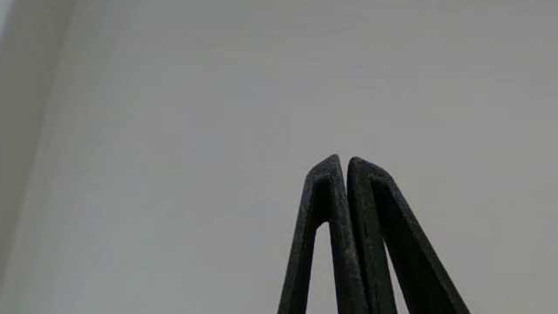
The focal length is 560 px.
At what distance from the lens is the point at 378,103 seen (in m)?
0.326

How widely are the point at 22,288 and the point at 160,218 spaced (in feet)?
0.240

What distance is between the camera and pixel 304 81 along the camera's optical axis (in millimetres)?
339

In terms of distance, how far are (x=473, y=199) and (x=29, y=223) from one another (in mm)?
230

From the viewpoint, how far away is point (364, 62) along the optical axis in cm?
34.6

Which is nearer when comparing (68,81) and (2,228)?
(2,228)

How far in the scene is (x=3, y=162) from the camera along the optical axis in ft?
0.947

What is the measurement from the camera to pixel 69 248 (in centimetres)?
28.3

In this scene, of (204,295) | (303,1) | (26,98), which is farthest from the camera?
(303,1)

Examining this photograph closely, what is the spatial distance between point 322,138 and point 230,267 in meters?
0.091

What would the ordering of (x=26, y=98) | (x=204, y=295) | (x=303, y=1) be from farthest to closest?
(x=303, y=1) → (x=26, y=98) → (x=204, y=295)

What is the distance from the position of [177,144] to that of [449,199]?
0.151 m

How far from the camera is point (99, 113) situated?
33.4 cm

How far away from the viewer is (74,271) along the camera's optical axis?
27.4 cm

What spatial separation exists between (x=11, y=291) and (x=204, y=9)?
8.40 inches

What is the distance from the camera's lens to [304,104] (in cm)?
32.9

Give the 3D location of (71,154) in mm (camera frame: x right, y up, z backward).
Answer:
(-115, 1, -318)

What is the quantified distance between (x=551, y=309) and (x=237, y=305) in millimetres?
146

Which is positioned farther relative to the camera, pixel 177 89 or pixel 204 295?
pixel 177 89

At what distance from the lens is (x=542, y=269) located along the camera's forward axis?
0.259 metres

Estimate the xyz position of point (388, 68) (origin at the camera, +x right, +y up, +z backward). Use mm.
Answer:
(67, 53, -341)

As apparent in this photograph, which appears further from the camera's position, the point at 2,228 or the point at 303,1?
the point at 303,1

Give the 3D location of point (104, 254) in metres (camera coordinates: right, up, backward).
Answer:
(-0.086, -0.049, -0.279)
